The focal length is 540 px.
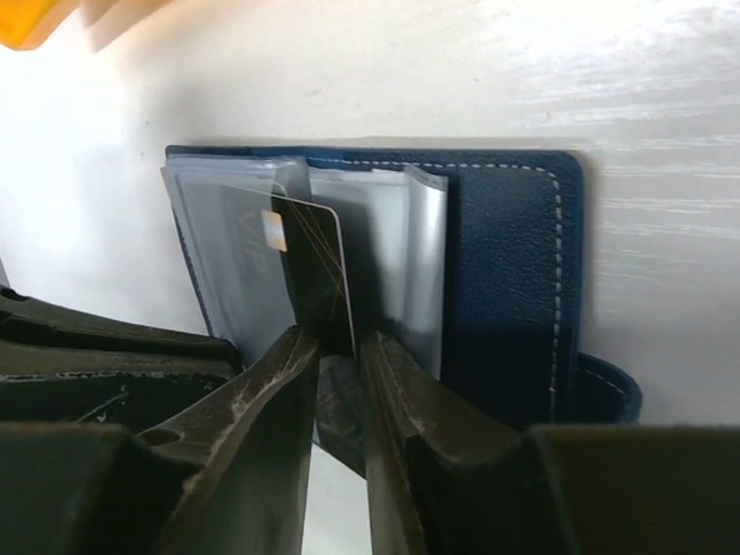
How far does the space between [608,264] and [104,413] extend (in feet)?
0.51

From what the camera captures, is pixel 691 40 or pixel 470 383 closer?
pixel 691 40

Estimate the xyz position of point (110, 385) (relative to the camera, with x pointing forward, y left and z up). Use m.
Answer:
(0.169, 0.083, -0.035)

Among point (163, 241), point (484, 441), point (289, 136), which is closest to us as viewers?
point (484, 441)

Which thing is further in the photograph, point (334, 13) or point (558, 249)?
point (334, 13)

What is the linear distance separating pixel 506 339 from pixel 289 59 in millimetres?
95

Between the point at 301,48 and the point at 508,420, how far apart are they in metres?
0.11

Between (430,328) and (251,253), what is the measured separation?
69 mm

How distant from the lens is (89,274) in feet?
1.16

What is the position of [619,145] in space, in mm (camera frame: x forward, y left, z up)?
(96, -44, 23)

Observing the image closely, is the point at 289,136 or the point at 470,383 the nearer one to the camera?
the point at 470,383

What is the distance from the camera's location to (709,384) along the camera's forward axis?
0.322ft

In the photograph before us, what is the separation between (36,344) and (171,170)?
0.251 feet

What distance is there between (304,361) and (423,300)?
1.35 inches

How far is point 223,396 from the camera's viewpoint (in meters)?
0.09

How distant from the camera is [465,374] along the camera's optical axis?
0.13 m

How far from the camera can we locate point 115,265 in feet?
1.01

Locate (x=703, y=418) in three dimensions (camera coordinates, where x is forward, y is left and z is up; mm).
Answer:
(100, -61, -26)

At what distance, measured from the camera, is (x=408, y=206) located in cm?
12.7

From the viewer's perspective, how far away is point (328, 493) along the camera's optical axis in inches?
8.21

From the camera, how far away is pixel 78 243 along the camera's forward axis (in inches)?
13.64

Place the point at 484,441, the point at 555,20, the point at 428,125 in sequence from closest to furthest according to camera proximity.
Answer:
the point at 484,441
the point at 555,20
the point at 428,125

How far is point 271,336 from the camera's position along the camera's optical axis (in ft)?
0.59
